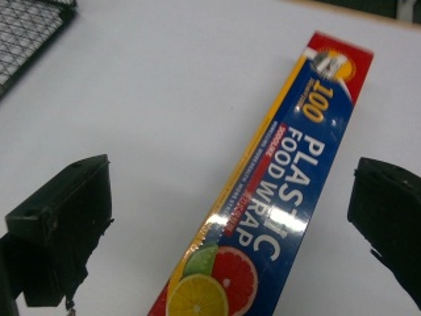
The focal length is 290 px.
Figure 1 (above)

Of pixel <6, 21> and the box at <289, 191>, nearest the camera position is the box at <289, 191>.
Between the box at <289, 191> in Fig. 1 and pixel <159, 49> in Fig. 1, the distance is 212 millimetres.
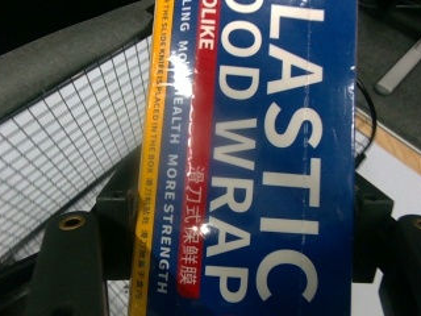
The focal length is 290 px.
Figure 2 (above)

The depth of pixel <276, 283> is 62 millimetres.
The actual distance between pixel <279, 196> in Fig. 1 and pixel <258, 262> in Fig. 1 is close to 41 millimetres.
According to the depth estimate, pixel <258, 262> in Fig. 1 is 150 millimetres from the camera.
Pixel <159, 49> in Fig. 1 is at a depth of 301 millimetres.
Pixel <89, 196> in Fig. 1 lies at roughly 76 millimetres from the camera.
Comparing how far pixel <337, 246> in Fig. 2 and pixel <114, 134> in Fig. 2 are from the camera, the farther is pixel <114, 134> in Fig. 2.
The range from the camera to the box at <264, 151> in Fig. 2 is 64 millimetres.
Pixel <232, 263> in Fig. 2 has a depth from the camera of 62 millimetres.
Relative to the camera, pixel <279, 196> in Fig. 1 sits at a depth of 170 millimetres.
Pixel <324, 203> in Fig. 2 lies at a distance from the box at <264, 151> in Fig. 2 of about 18 millimetres.
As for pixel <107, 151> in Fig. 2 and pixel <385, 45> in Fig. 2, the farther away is pixel <385, 45> in Fig. 2.
